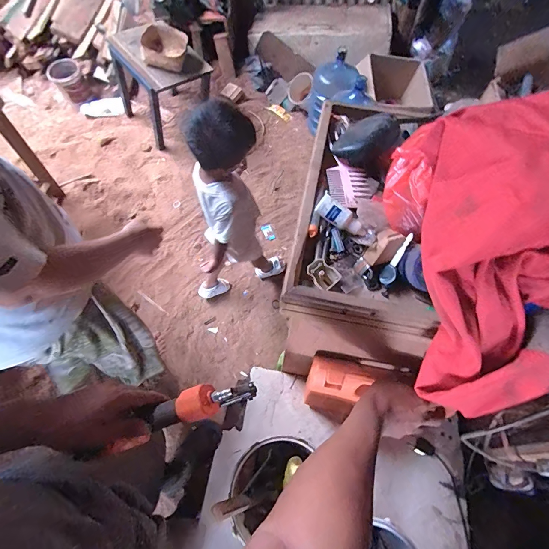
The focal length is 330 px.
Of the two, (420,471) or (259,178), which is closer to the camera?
(420,471)

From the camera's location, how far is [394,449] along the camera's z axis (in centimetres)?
76.6

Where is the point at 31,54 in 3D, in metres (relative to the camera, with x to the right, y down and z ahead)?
(-1.521, -1.373, 2.050)

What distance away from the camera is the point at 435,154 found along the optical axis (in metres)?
0.406

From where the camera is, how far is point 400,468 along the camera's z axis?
749 mm

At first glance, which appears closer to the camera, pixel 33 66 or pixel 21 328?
pixel 21 328

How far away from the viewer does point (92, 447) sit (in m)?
0.412

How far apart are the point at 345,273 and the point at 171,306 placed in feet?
4.167

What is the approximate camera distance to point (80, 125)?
1916mm

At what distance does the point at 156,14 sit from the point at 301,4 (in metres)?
0.860

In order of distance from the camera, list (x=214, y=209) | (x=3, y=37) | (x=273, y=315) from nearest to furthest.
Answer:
(x=214, y=209)
(x=273, y=315)
(x=3, y=37)

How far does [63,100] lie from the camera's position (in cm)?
204.9

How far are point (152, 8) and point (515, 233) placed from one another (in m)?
2.189

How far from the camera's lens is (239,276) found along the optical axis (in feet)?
5.471

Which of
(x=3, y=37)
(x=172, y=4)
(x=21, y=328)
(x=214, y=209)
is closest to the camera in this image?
(x=21, y=328)

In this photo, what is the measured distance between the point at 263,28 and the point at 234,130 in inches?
62.70

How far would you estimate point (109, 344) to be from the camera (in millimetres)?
909

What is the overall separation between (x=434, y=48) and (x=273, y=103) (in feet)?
3.199

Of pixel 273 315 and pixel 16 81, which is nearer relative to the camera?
pixel 273 315

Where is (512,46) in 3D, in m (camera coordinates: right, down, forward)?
(0.368, -0.353, 0.507)

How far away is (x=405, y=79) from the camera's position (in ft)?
6.714

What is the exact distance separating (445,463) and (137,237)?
874mm

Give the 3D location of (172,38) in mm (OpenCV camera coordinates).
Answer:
(-491, -1133, 1577)
